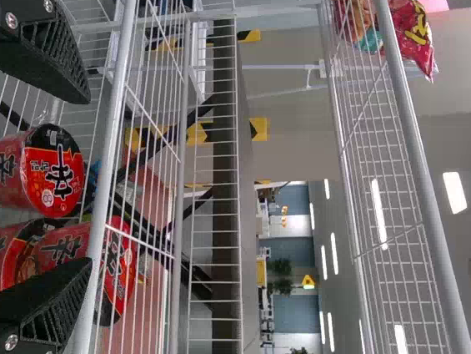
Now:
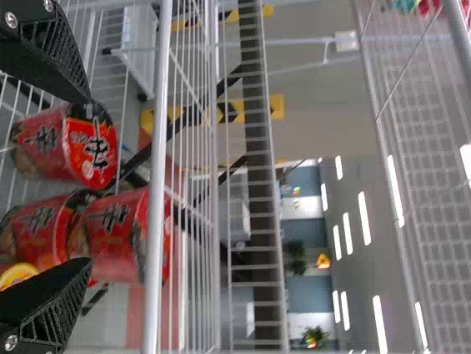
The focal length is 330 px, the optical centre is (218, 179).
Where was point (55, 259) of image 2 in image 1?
hidden
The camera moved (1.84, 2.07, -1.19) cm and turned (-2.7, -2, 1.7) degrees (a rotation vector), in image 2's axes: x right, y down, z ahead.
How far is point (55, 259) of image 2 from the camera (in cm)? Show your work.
In image 1: hidden, so can't triangulate
Depth by eye: about 40.5 cm
